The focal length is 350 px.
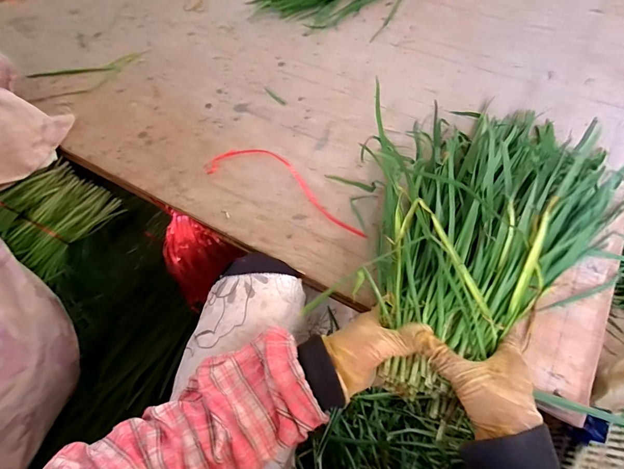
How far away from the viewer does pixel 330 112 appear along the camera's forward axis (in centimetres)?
57.2

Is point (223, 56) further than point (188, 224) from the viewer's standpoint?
Yes

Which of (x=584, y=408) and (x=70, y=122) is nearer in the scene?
(x=584, y=408)

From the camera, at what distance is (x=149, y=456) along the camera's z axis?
0.279 m

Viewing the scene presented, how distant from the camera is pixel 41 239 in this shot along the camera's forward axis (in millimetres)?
596

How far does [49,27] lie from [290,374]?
864 mm

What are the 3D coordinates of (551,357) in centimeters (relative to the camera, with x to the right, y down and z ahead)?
(26.6, 13.7, 39.0)

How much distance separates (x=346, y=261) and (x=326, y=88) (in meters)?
0.318

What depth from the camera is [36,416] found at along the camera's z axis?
0.575 metres

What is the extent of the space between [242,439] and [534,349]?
325 millimetres

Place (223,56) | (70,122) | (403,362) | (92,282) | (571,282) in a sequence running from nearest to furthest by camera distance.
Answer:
(403,362) < (571,282) < (70,122) < (223,56) < (92,282)

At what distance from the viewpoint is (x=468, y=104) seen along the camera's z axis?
0.562 meters

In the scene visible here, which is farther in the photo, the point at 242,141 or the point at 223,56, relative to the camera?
the point at 223,56

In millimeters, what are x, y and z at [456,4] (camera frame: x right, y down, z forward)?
(272, -432, 660)

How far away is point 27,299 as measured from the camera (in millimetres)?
537

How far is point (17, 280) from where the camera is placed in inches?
20.67

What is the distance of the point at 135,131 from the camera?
581 mm

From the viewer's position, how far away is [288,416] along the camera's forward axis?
1.017ft

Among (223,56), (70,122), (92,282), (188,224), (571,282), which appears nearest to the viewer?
(571,282)

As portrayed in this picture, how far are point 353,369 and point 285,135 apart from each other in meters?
0.373

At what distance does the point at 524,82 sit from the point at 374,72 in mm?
244

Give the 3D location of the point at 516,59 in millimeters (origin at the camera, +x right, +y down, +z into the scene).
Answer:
(348, -297, 597)

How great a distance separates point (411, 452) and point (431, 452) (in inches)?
1.33
